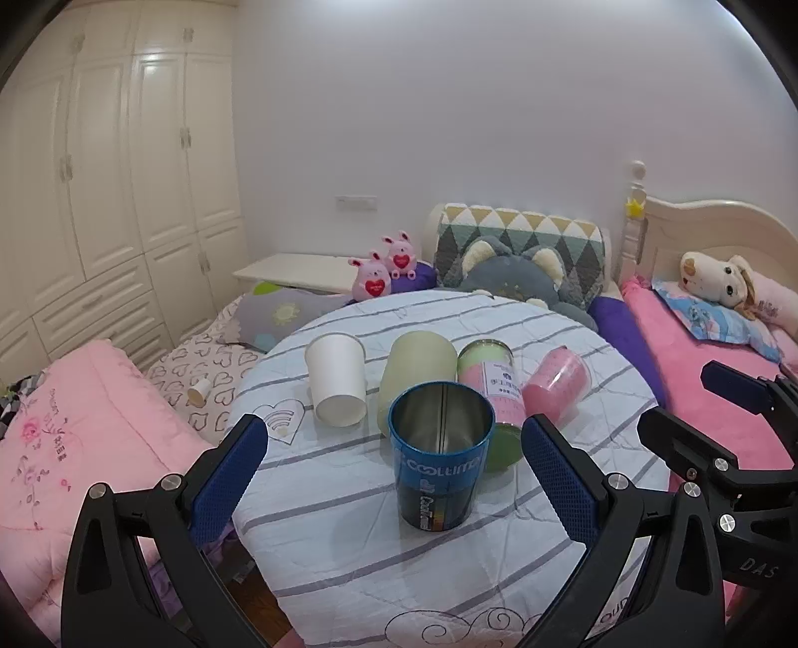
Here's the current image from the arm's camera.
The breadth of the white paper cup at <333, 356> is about 58 millimetres.
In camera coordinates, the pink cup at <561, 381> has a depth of 276 millimetres.
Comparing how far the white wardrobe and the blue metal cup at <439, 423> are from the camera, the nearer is the blue metal cup.
